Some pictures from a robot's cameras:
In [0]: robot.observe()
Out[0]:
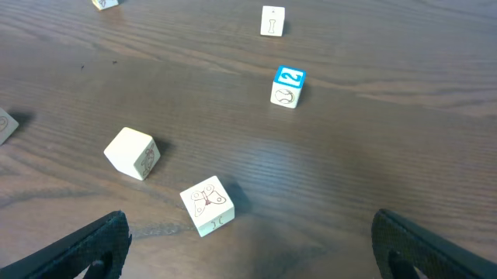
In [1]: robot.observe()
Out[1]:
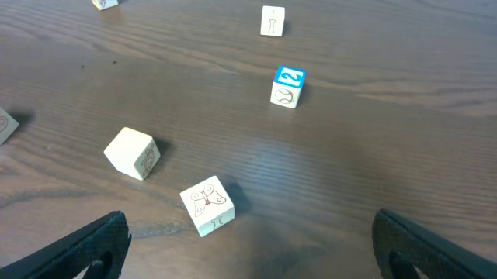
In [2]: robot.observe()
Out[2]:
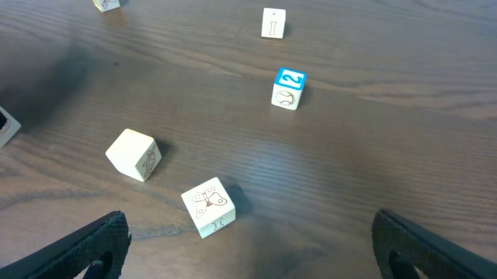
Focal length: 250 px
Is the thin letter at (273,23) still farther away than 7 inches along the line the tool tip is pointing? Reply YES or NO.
YES.
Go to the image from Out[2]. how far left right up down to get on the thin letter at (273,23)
1.4 inches right and 2.8 inches up.
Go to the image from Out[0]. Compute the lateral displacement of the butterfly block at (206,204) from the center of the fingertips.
1.1 inches left.
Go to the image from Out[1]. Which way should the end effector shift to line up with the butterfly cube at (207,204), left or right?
Left.
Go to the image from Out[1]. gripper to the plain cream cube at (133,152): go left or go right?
Left.
